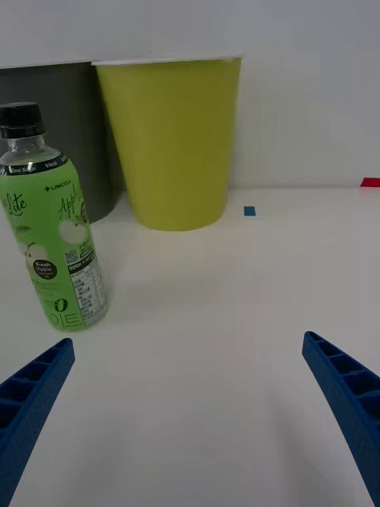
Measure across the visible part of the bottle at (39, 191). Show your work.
Real size: about 20.4 cm
Edge pixels: (18, 103), (74, 330)
Size in the image = sqrt((74 - 18)^2 + (330 - 103)^2) = 234 px
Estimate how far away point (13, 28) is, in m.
0.501
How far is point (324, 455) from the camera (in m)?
0.207
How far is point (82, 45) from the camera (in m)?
0.507
